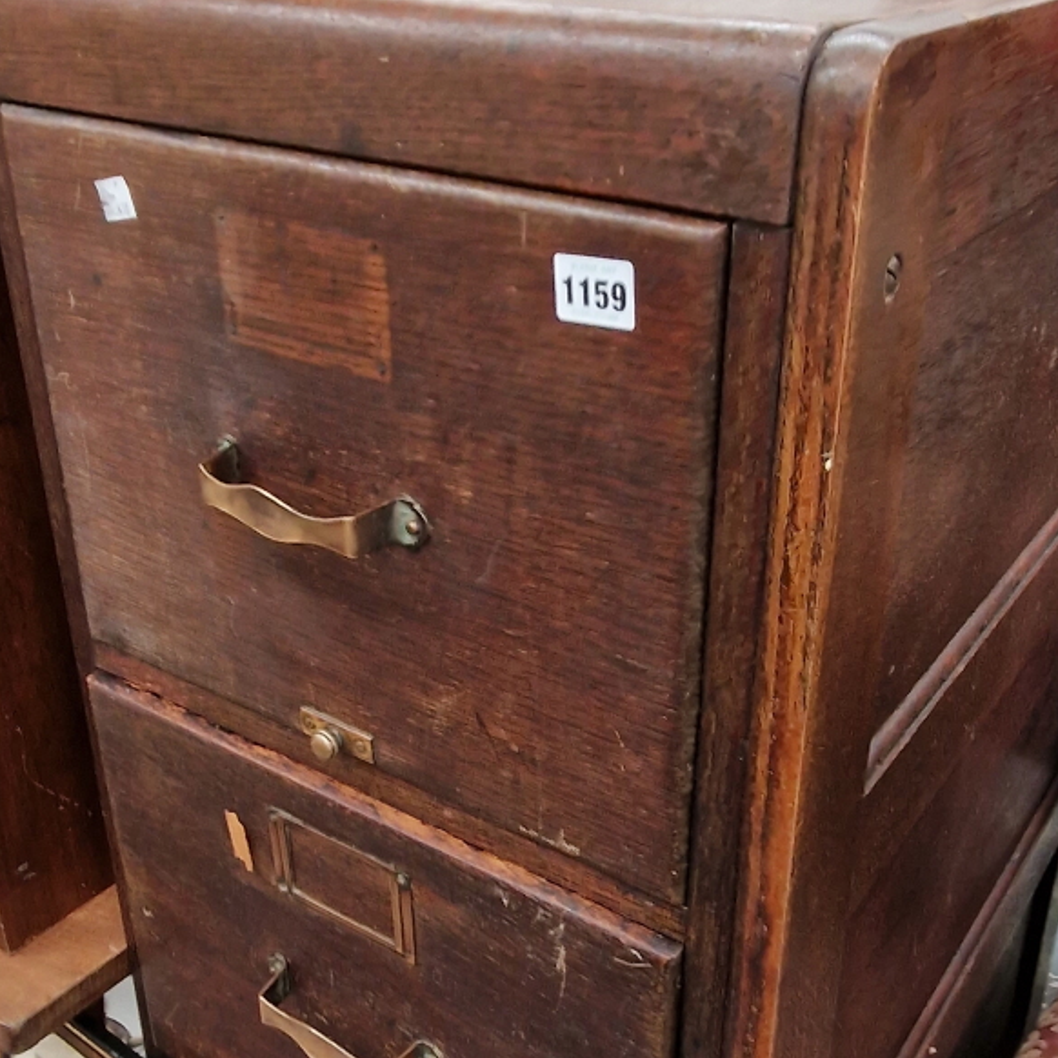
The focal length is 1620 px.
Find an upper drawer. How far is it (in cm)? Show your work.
Location: (373, 420)
Opposite edges: (9, 108), (693, 740)
Size in the image = √((693 - 9)² + (740 - 108)²) = 931 px
Actual size ≈ 45.1 cm
Depth = focal length · actual size / size in the image = 1620 · 45.1 / 931 = 78.5 cm
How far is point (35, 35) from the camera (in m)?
0.84
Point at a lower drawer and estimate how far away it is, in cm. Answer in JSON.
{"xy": [406, 1015], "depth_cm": 94.4}
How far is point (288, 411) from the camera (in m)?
0.81
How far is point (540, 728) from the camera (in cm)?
79.0
